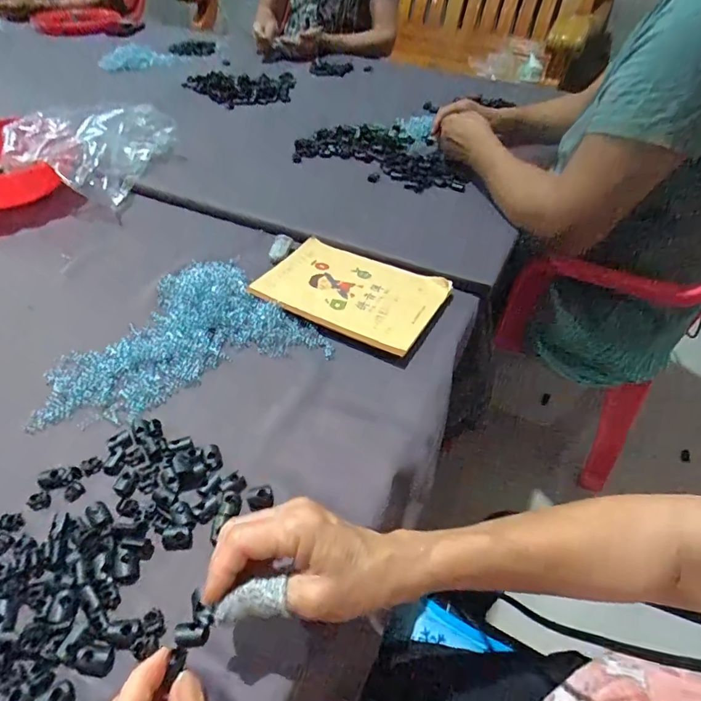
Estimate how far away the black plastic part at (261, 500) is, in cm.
37.5
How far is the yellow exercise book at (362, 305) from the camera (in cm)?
55.9
